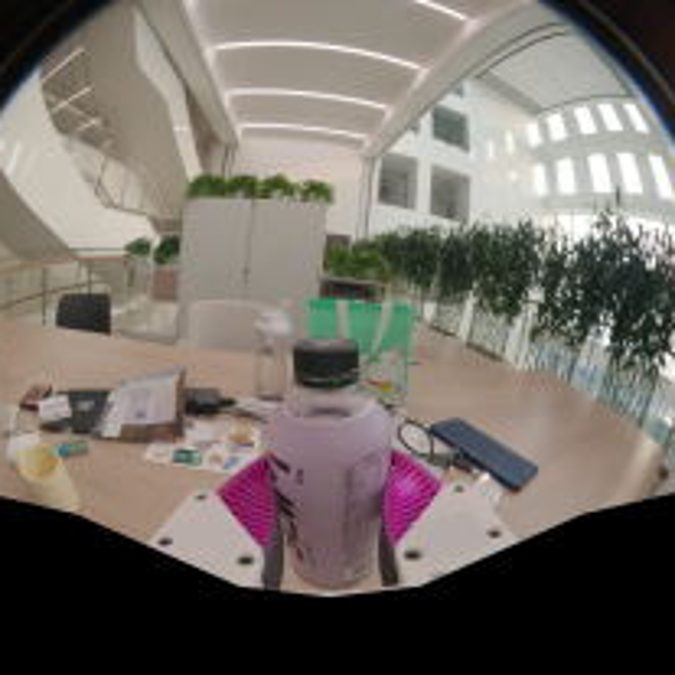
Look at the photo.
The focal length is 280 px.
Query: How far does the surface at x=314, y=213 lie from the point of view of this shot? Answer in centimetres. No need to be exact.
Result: 274 cm
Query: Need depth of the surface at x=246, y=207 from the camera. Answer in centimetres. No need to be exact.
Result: 259 cm
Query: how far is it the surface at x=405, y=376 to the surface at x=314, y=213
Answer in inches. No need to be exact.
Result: 98 in
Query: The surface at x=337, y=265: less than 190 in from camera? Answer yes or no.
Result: Yes
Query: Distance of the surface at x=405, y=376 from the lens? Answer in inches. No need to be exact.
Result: 27 in
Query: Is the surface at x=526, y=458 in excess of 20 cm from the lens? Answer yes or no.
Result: Yes
